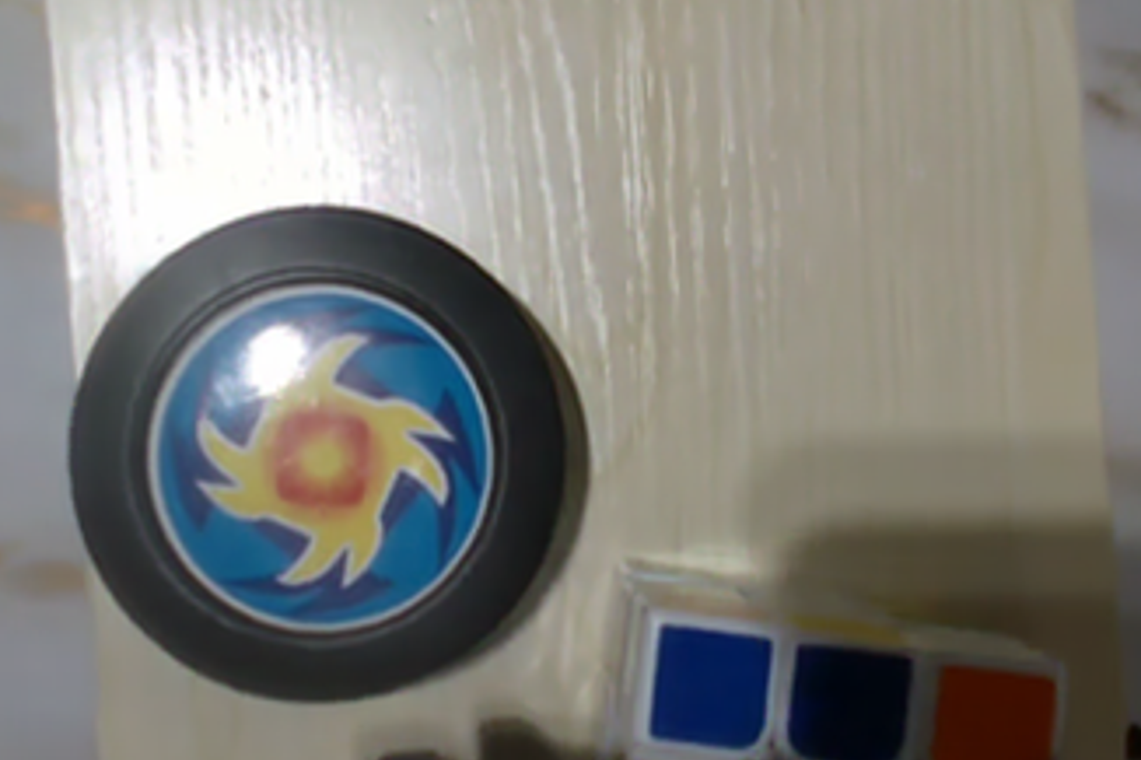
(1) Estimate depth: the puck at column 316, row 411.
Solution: The distance between the lens and the puck at column 316, row 411 is 22.9 cm.
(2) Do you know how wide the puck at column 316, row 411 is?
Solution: The puck at column 316, row 411 measures 7.3 cm across.
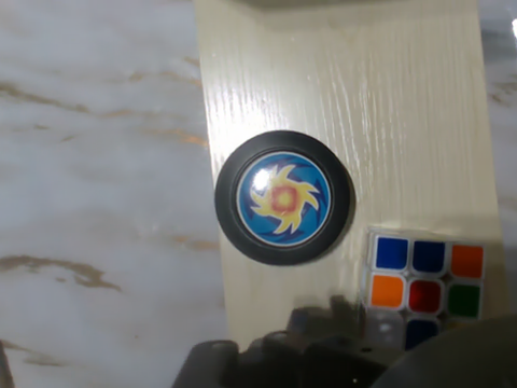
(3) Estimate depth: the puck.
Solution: The distance between the lens and the puck is 25.9 cm.
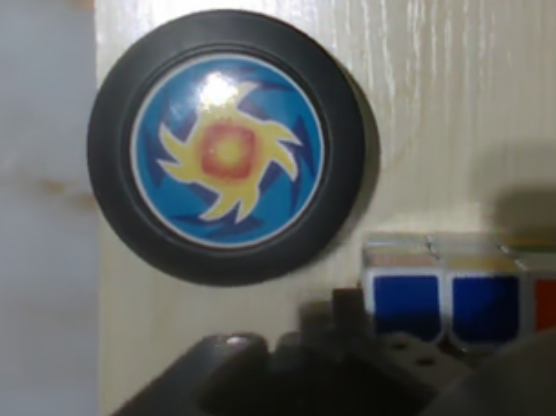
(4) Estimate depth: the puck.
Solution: The distance between the lens and the puck is 21.2 cm.
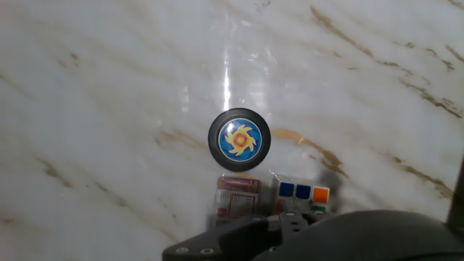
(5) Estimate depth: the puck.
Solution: The distance between the lens and the puck is 37.4 cm.
